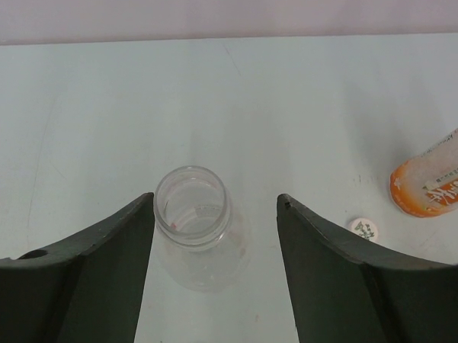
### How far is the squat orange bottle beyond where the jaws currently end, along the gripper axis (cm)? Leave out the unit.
8.7

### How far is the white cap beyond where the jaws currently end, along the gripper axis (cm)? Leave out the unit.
7.1

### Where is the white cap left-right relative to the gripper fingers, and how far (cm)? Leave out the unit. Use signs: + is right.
15.8

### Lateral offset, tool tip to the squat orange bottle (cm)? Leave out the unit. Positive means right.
20.1

